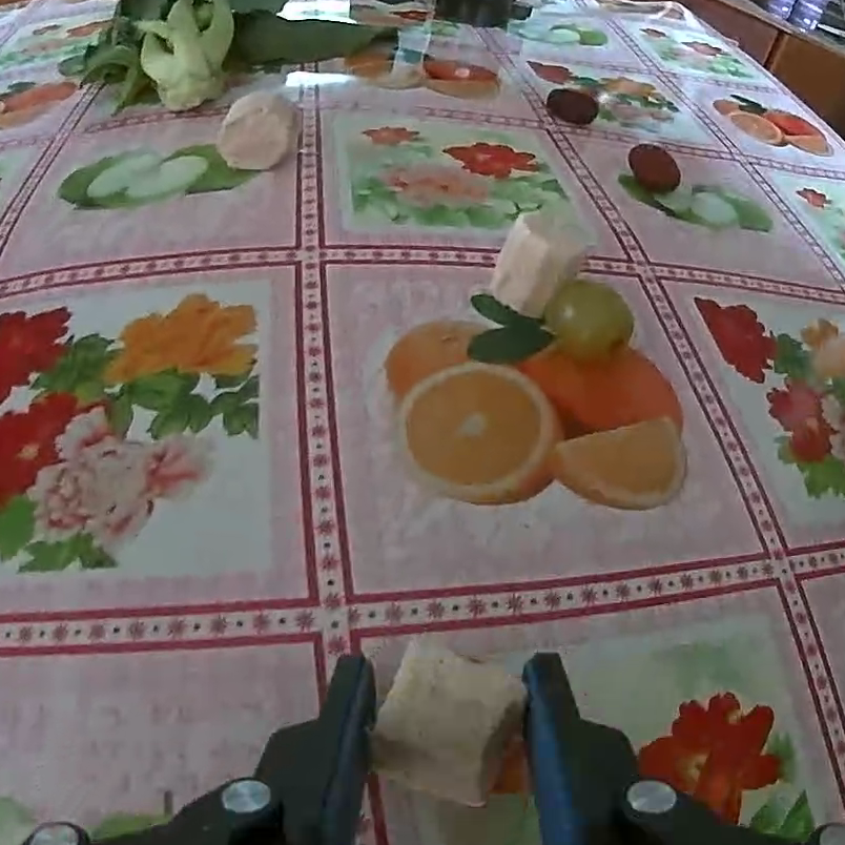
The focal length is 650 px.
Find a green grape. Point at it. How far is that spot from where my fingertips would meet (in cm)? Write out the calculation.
Where the fingertips would meet: pixel (444, 674), depth ≈ 13.1 cm
Green grape: pixel (591, 321), depth ≈ 18.2 cm
Ahead = object depth − fingertip depth = 18.2 − 13.1 = 5.1 cm
Right of the fingertips ≈ 4.3 cm
Down from the fingertips ≈ -8.9 cm
Straight-line distance = √(ahead² + right² + down²) = √(5.1² + 4.3² + (-8.9)²) = 11.1 cm
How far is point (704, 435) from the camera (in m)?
0.186
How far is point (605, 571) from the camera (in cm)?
15.5
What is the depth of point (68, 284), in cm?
17.8
